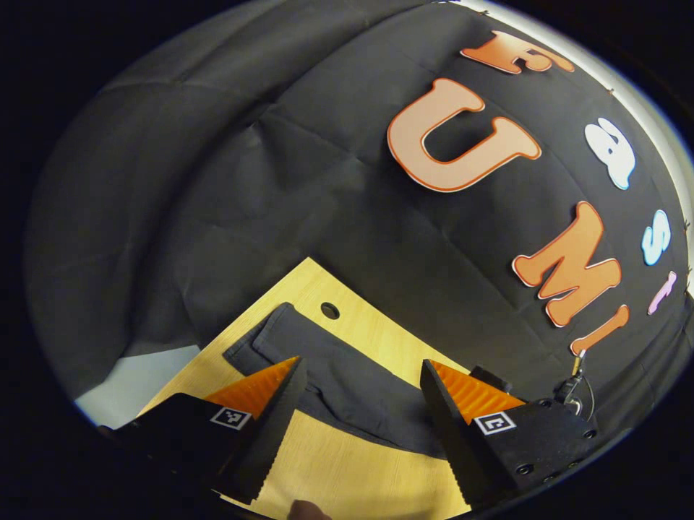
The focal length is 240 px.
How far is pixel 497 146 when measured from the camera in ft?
1.263

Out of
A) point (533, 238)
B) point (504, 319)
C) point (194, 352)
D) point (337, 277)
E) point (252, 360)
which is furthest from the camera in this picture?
point (194, 352)

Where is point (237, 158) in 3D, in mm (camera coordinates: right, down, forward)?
(-321, -331, 555)

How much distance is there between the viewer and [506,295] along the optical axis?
54.0cm

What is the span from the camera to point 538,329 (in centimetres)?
53.3

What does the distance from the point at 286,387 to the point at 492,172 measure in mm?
576

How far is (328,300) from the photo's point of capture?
0.660m

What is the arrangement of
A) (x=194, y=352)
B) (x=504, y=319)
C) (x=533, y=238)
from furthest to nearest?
(x=194, y=352) → (x=504, y=319) → (x=533, y=238)

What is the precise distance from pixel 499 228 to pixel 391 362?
499 millimetres

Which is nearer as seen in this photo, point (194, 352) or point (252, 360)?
point (252, 360)

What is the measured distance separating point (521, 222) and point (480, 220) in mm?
112

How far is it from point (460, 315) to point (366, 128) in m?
0.670

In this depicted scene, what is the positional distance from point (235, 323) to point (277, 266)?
41.6cm

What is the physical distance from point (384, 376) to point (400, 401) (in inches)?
3.44

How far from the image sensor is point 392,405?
1.415ft

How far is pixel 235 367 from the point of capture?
0.319 m

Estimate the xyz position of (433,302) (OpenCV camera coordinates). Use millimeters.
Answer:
(263, 147, 660)

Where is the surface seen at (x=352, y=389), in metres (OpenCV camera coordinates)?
(0.006, 0.313, 0.421)

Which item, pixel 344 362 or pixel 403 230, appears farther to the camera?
pixel 403 230

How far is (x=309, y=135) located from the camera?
527mm

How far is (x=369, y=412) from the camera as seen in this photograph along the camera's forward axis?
0.384m

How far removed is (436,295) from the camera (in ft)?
2.114
